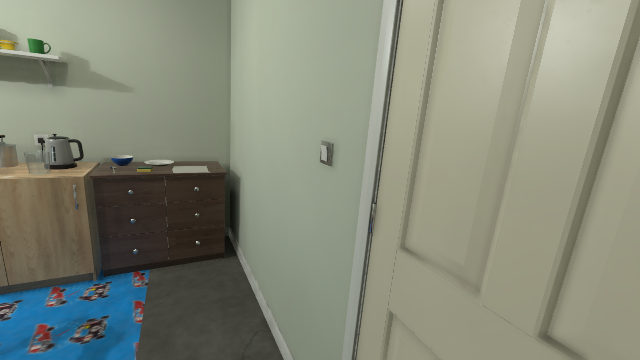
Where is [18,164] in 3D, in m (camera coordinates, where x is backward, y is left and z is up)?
(-2.033, 2.156, 0.111)

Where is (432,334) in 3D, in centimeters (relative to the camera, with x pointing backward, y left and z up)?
(-66.6, -26.4, -36.2)

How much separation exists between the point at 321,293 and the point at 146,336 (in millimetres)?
1208

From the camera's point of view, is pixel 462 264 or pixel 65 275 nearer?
pixel 462 264

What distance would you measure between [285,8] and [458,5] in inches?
41.14

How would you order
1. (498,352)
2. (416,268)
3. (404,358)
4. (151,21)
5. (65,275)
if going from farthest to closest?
(151,21), (65,275), (404,358), (416,268), (498,352)

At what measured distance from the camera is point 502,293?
20.45 inches

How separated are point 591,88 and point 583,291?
0.967ft

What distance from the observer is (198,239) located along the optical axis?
2386 mm

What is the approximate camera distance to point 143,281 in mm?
2140

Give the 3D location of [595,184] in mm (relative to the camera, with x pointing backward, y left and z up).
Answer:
(-408, -396, -6)

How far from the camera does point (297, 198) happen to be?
1.347 m

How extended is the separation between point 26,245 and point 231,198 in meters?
1.451

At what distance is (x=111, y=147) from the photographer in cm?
236.1

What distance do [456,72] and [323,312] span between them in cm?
98.4

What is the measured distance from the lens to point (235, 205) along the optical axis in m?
2.683

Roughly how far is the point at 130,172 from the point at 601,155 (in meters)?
2.467

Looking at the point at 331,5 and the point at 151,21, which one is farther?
the point at 151,21

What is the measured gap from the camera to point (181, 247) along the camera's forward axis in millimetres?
2337

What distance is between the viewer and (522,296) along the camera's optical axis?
49.0 cm

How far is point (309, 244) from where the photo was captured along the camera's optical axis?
124.7 cm

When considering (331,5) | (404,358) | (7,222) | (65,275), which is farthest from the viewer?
(65,275)

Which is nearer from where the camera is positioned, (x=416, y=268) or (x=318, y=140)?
(x=416, y=268)
